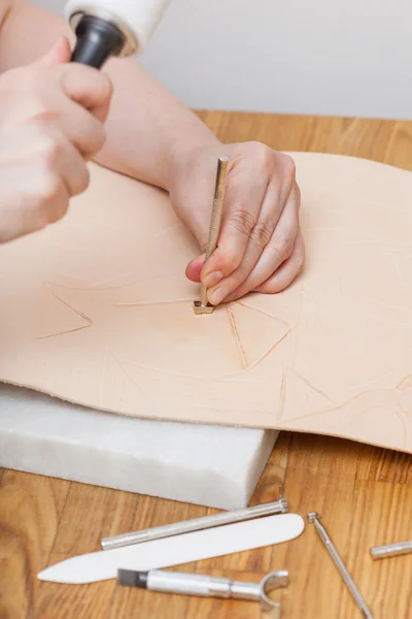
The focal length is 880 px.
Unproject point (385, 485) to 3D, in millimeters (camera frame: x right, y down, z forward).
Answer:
(173, 169, 847)

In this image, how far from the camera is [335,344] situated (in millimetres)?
937

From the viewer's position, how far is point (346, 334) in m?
0.95

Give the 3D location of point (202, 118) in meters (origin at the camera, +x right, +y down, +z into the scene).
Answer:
(-0.01, -0.30, 1.39)

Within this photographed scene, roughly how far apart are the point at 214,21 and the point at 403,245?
90 centimetres

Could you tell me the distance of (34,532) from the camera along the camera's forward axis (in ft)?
2.70

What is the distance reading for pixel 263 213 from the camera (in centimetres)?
101

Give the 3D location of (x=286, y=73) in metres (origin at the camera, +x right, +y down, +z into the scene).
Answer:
(0.17, -0.49, 1.83)

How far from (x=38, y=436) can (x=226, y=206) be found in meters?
0.34

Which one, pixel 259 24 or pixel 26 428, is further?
pixel 259 24

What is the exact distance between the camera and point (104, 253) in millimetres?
1069

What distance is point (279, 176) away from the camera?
104cm

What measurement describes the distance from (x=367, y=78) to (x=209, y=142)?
0.79m

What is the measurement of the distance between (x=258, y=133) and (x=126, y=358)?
0.55 m

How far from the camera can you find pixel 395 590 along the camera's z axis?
76 centimetres

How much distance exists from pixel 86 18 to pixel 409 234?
56 centimetres

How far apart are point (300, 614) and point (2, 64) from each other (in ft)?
2.77

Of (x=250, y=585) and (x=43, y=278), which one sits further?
(x=43, y=278)

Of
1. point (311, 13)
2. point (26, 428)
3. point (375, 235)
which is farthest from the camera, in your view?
point (311, 13)

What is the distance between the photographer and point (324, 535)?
0.79 meters

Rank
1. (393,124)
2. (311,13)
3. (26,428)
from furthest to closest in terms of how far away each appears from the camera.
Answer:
(311,13) > (393,124) > (26,428)

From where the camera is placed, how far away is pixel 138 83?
47.1 inches

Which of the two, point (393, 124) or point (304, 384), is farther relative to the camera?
point (393, 124)
